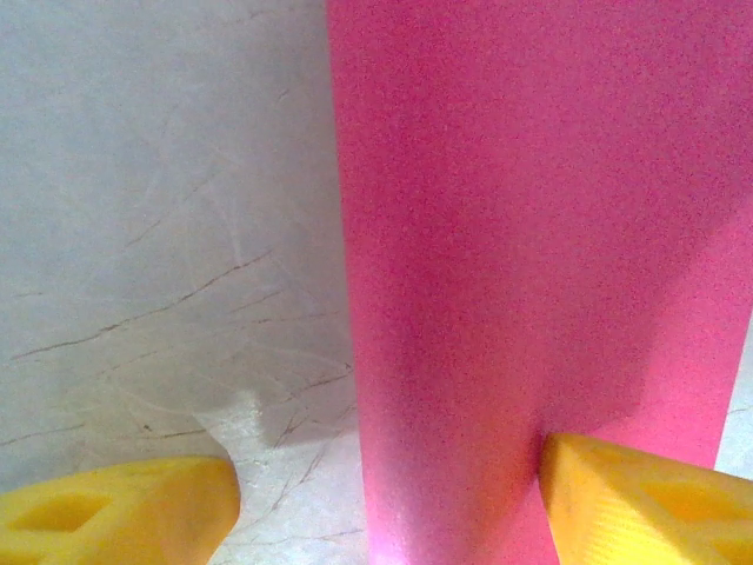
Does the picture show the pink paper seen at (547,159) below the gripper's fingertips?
no
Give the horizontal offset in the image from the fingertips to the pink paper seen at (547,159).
2.7 centimeters to the right
